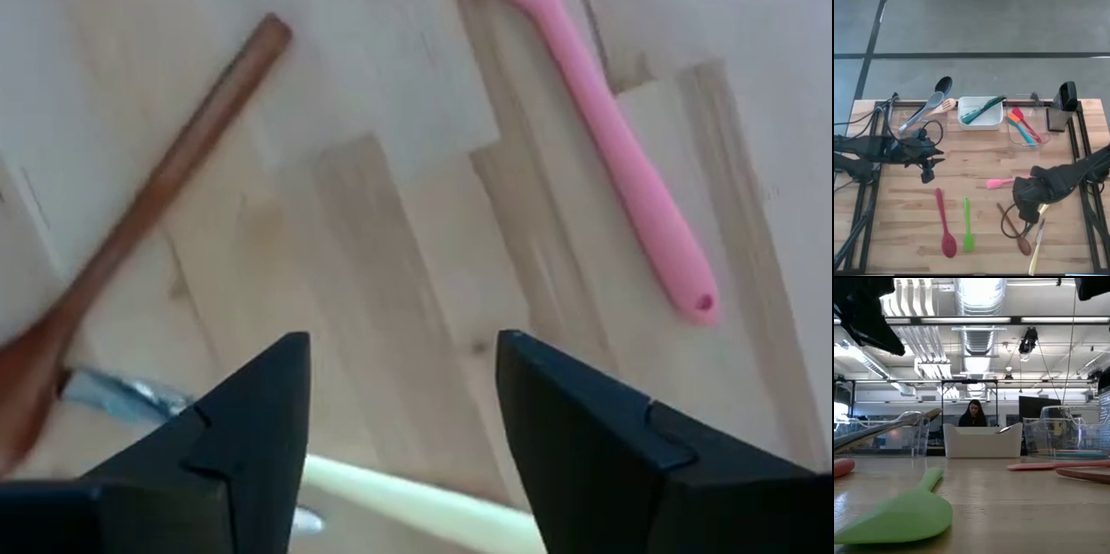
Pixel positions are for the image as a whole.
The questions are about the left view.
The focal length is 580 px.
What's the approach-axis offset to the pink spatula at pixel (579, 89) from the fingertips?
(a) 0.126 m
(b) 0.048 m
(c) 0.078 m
a
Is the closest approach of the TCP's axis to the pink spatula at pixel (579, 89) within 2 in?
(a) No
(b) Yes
a
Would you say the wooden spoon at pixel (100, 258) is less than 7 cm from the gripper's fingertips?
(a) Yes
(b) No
b
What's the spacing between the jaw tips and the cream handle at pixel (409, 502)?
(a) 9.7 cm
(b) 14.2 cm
b
